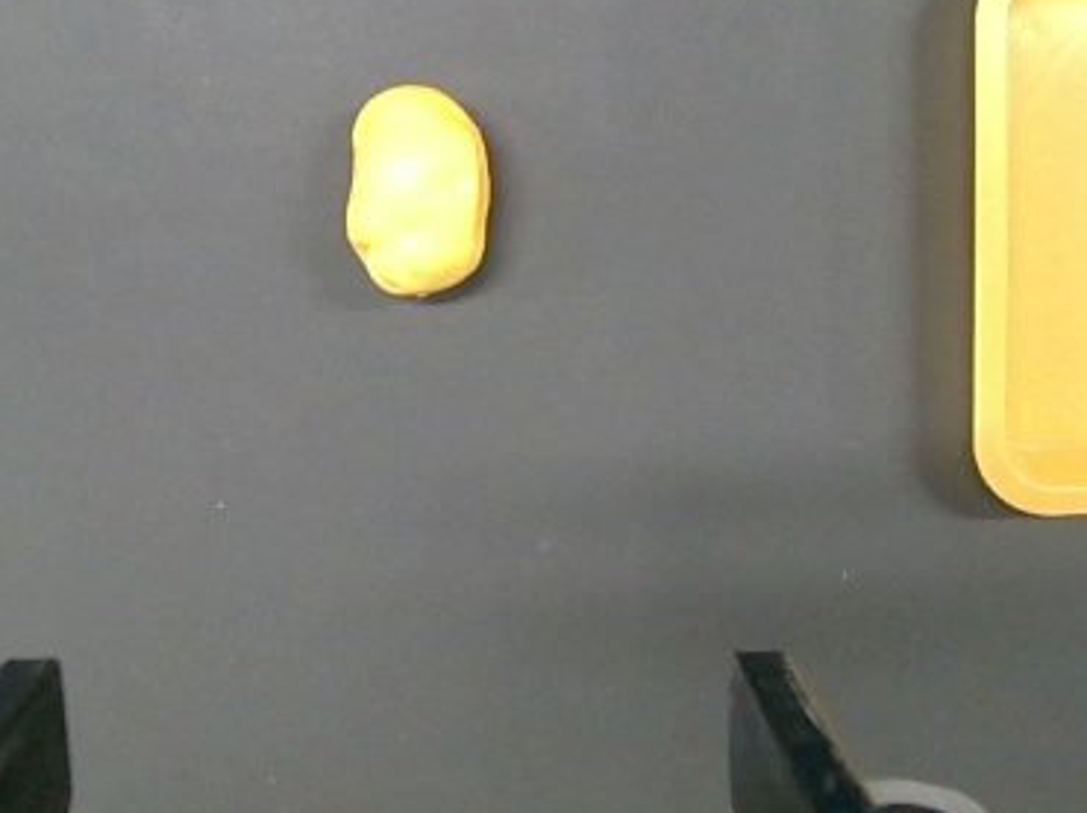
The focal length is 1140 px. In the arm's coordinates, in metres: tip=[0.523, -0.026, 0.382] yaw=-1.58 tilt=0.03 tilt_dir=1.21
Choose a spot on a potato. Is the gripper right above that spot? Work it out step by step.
Potato: pixel (415, 192)
Going straight down, the gripper lands at: (479, 368)
Offset right in the picture: about -0.026 m
Offset up in the picture: about 0.084 m
Picture right, in the arm's axes = (cos(yaw), sin(yaw)) = (cos(-1.58), sin(-1.58)) = (-0.009, -1.000)
Picture up, in the arm's axes = (-sin(yaw), cos(yaw)) = (1.000, -0.009)
Move = offset right * picture right + offset up * picture up = -0.026 * (-0.009, -1.000) + 0.084 * (1.000, -0.009) = (0.084, 0.025) m
Target = tip + move = (0.523, -0.026) + (0.084, 0.025) = (0.607, -0.001) m
Length of the move = sqrt(0.084^2 + 0.025^2) = 0.088 m
Lined up (within 0.02 m)? 0.088 >= 0.02, so no
